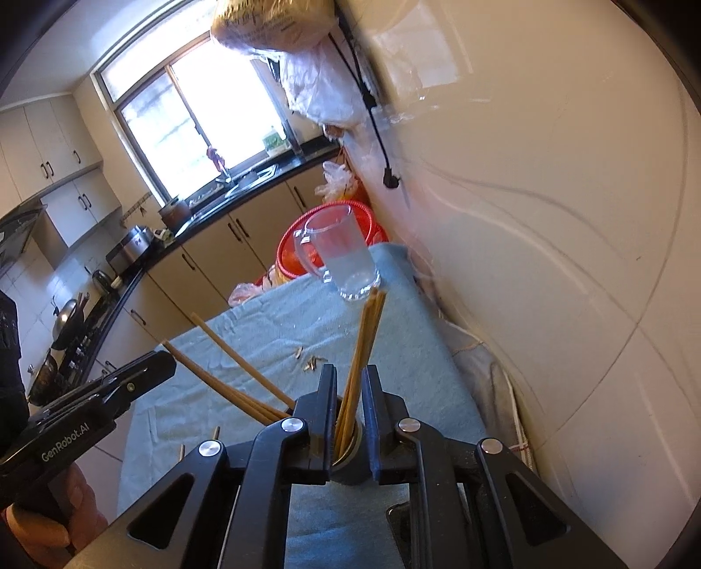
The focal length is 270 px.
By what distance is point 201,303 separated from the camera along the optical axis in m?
1.67

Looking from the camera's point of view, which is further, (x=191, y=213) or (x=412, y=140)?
(x=191, y=213)

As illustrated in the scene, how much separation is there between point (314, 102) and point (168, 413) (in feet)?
2.47

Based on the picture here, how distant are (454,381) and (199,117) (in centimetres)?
218.3

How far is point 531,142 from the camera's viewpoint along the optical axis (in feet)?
0.50

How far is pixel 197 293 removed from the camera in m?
1.61

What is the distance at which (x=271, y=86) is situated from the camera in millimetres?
1332

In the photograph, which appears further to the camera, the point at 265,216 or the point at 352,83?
the point at 265,216

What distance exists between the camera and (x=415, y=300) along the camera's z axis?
1.398ft

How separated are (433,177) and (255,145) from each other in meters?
1.75

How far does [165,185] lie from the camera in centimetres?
166.4

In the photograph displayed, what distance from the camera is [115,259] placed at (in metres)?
1.28

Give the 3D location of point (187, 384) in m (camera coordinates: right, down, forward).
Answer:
(-0.339, 0.175, 0.488)

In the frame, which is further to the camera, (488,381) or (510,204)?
(488,381)

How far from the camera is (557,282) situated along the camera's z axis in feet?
0.67

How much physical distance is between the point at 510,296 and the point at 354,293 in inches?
10.49

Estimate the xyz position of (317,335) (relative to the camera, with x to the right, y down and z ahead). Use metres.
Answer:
(-0.045, 0.055, 0.451)
